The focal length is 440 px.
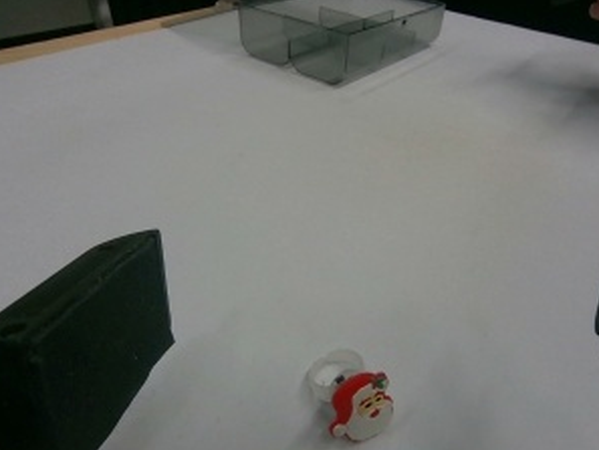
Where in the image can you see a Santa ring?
[355,392]

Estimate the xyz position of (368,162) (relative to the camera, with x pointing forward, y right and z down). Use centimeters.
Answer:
(28.4, 4.5, -4.1)

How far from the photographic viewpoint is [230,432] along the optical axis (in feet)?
0.483

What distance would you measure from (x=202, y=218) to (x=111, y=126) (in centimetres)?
12.4

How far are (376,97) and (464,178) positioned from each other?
0.127 m

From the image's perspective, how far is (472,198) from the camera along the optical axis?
255 mm

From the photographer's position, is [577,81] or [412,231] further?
[577,81]

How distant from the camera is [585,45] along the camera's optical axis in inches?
20.09

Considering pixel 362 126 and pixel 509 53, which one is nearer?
pixel 362 126

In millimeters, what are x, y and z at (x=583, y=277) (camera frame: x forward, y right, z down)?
(205, 142, 26)

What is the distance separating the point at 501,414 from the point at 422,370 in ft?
0.104

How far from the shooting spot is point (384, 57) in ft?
1.347

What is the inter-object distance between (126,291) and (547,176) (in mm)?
282

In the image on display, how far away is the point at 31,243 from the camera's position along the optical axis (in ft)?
0.711

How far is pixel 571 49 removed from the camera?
0.494m

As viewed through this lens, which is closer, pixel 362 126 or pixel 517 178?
pixel 517 178

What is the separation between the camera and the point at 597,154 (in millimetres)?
302

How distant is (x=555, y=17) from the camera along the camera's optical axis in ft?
1.881
